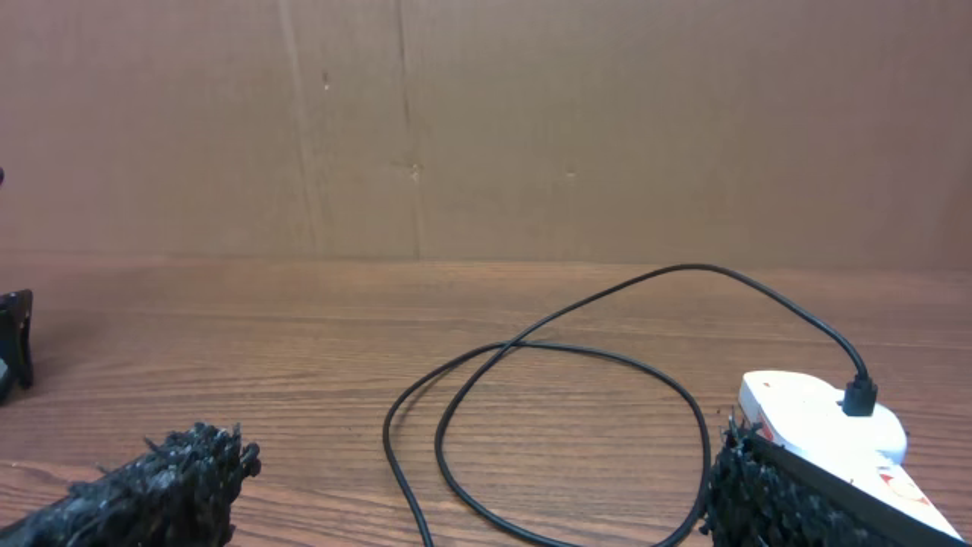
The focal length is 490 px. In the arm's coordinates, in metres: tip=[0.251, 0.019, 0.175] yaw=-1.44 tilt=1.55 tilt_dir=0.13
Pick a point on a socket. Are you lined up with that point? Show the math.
Socket: at (813, 418)
Going straight down, the gripper lands: below the image
Gap right in the image ≈ 0.190 m
Gap up in the image ≈ 0.154 m
Image right, in the arm's axes = (cos(yaw), sin(yaw)) = (cos(-1.44), sin(-1.44)) = (0.130, -0.991)
Image up, in the arm's axes = (-sin(yaw), cos(yaw)) = (0.991, 0.130)
Move = gap right * image right + gap up * image up = 0.190 * (0.130, -0.991) + 0.154 * (0.991, 0.130) = (0.177, -0.168) m
Target = tip + move = (0.251, 0.019) + (0.177, -0.168) = (0.428, -0.149) m
Distance to move = sqrt(0.177^2 + (-0.168)^2) = 0.244 m
Lined up (within 0.02 m)? 0.244 >= 0.02, so no
